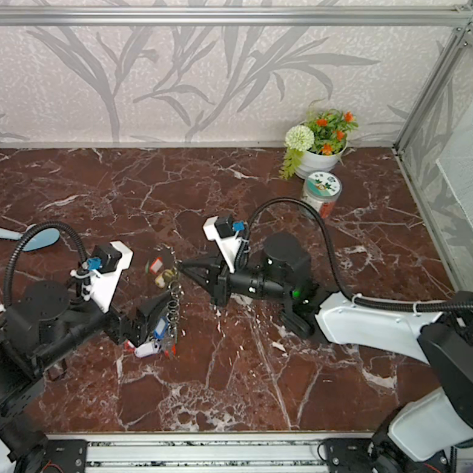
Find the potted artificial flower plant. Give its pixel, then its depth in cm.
(317, 143), 106.6 cm
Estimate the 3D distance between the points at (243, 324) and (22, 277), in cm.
49.1
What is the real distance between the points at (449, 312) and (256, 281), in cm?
29.0
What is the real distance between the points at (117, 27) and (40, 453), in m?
0.84
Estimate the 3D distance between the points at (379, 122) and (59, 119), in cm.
88.5
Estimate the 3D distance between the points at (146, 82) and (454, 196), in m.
0.73
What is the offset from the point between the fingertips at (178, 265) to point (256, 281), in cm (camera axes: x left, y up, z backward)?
-12.7, -1.4, 6.8
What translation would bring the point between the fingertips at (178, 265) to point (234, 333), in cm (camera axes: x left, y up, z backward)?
-11.4, -15.6, -10.1
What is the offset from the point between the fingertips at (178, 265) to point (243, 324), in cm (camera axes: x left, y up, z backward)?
-13.5, -14.2, -11.0
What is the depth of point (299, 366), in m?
0.86
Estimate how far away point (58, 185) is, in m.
1.16
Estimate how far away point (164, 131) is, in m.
1.26
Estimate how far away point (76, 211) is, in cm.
110.1
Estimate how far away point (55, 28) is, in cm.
101.3
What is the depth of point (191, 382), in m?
0.84
